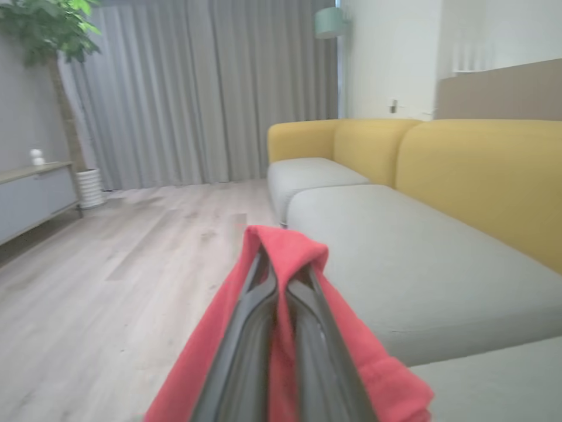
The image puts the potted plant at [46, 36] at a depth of 7.8 ft.
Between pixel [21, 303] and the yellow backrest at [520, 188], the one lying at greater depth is pixel [21, 303].
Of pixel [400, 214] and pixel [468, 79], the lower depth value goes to pixel [400, 214].
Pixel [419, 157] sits 4.5 ft from the camera.
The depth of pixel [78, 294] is 4.4 ft.
